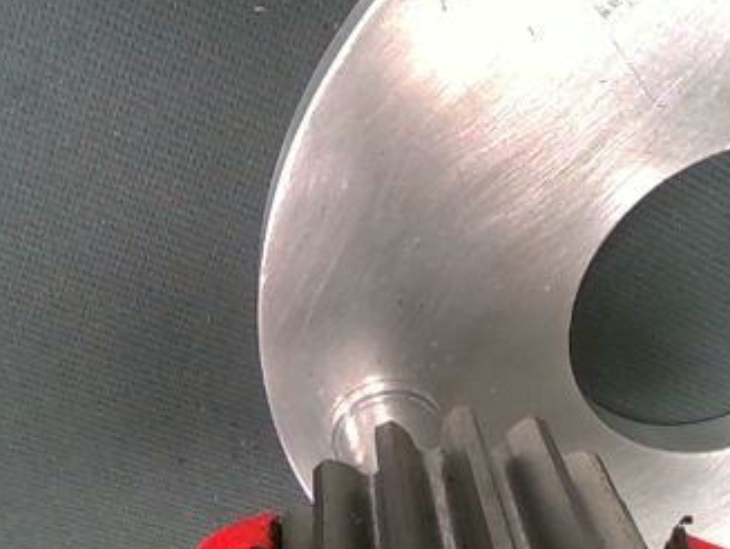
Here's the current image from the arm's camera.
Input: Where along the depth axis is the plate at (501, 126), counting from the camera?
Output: 10.6 centimeters.
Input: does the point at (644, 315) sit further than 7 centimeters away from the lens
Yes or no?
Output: Yes.
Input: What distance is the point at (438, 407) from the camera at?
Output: 12.2 centimeters.
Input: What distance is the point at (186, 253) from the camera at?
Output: 11.9 centimeters.
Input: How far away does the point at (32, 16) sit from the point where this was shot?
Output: 10.4 centimeters.
